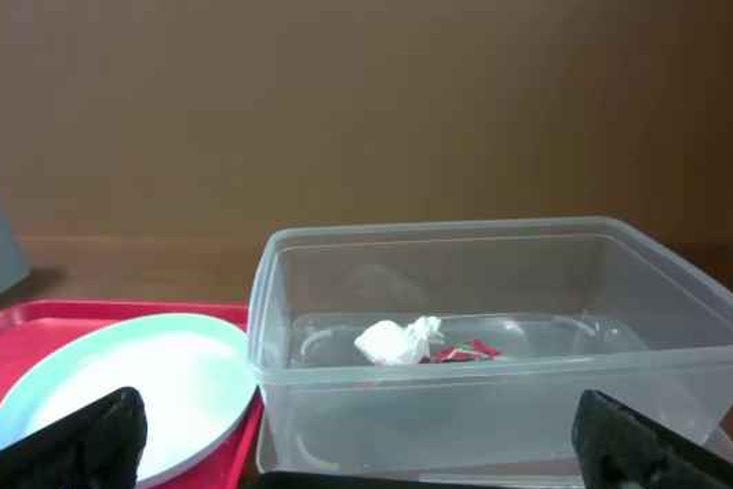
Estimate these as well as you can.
Input: closest to fingertips? the plate at x=172, y=356 / the white tissue wad at x=393, y=345
A. the white tissue wad B. the plate
Output: A
